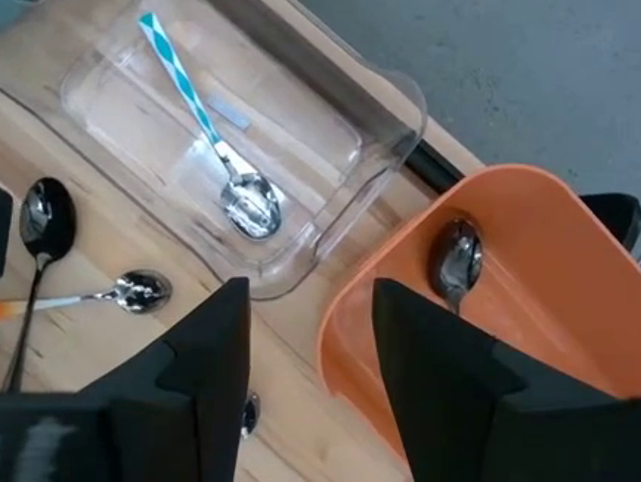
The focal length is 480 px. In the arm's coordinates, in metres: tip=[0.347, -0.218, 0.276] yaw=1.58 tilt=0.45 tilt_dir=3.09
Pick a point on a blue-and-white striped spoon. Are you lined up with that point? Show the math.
Blue-and-white striped spoon: at (206, 126)
Going straight down, the gripper lands at: (271, 273)
Error right in the picture ≈ -0.053 m
Error up in the picture ≈ 0.115 m
Picture right, in the arm's axes = (cos(yaw), sin(yaw)) = (cos(1.58), sin(1.58)) = (-0.009, 1.000)
Picture up, in the arm's axes = (-sin(yaw), cos(yaw)) = (-1.000, -0.009)
Move = error right · picture right + error up · picture up = -0.053 · (-0.009, 1.000) + 0.115 · (-1.000, -0.009) = (-0.115, -0.054) m
Target = tip + move = (0.347, -0.218) + (-0.115, -0.054) = (0.232, -0.272) m
Distance to move = √((-0.115)² + (-0.054)²) = 0.127 m
Lined up (within 0.02 m)? 0.127 ≥ 0.02, so no
